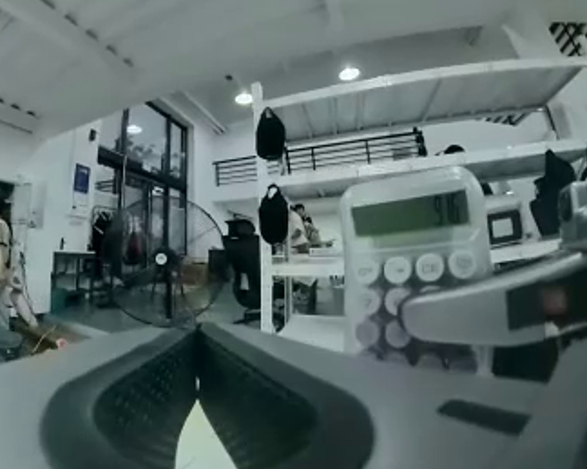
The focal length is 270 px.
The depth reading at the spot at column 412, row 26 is 1.81 m.
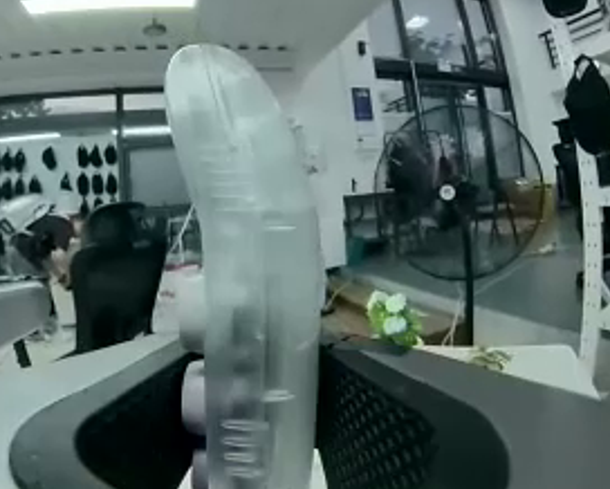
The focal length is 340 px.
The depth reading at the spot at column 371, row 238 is 4.05 m.
